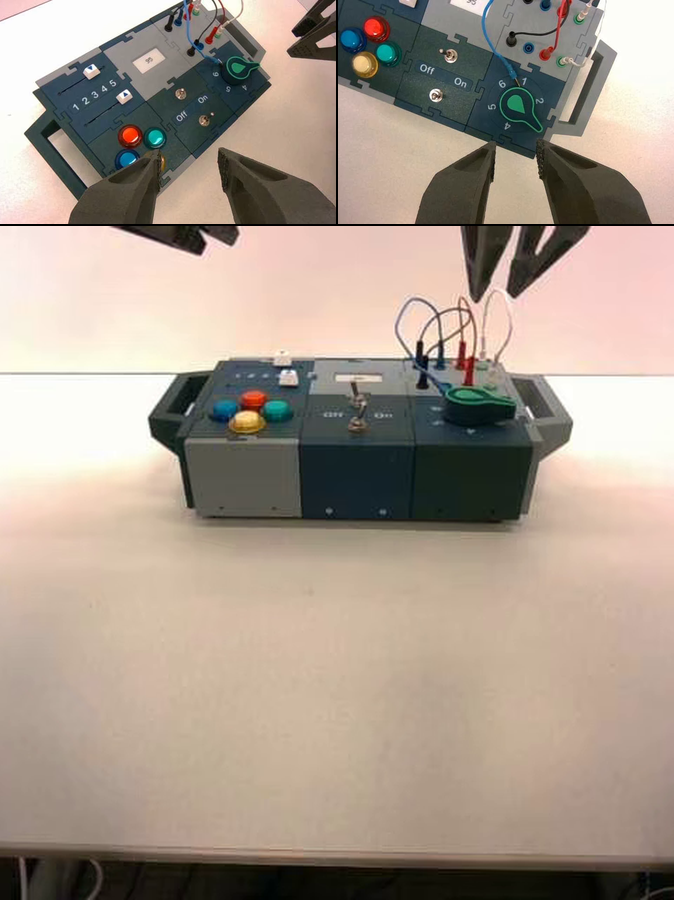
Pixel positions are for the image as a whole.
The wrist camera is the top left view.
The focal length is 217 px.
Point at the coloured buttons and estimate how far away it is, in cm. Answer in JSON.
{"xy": [130, 136], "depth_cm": 28.1}
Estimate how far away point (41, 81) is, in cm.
28.0
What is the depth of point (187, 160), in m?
0.299
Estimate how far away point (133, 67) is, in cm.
32.0
